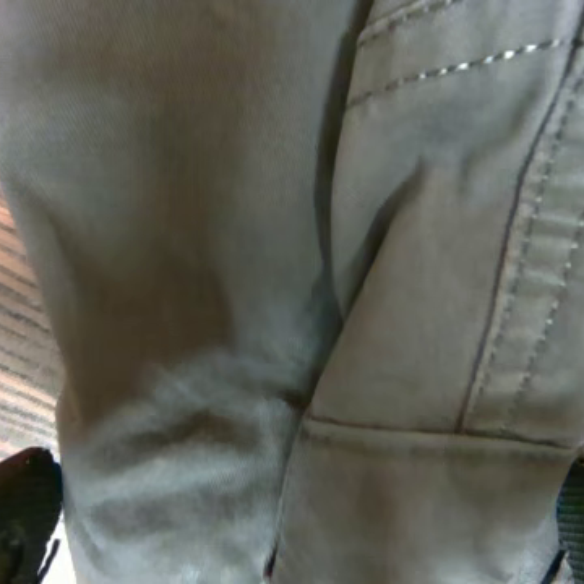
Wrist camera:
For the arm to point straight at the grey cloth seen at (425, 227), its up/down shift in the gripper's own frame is 4.6 cm up.
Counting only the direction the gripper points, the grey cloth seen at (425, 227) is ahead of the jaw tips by 0.7 cm.
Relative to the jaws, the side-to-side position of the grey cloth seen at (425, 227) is 1.8 cm right.
